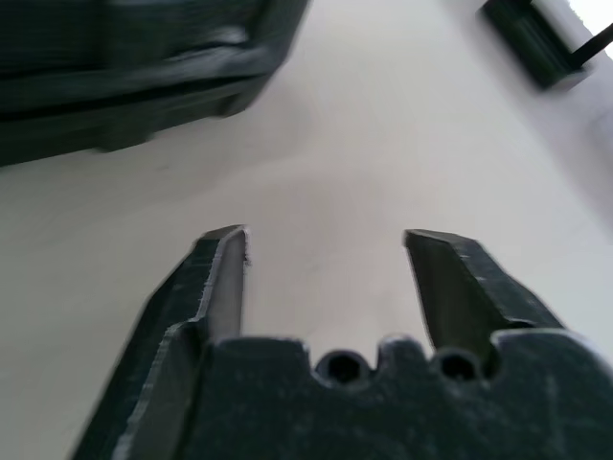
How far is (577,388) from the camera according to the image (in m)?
0.054

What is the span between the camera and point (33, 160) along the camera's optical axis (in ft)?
0.365

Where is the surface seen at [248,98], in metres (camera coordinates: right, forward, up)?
(-0.021, 0.141, 0.047)

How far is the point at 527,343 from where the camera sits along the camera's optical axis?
6.1 cm

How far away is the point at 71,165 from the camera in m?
0.116

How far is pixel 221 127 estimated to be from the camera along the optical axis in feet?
0.486

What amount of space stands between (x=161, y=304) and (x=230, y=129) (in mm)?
98

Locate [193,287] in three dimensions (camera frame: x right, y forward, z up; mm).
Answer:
(-20, 69, -11)

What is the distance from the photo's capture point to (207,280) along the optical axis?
0.231 feet

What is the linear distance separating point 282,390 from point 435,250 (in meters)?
0.052

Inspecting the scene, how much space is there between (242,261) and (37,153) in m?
0.068

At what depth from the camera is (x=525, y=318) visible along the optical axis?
63 mm

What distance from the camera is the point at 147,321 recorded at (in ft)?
0.209

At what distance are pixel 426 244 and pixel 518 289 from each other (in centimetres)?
3.0

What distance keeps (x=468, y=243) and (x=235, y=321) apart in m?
0.055

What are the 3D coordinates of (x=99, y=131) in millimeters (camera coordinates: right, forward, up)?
(-62, 112, 28)

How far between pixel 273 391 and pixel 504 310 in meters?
0.041

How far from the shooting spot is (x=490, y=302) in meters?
0.066
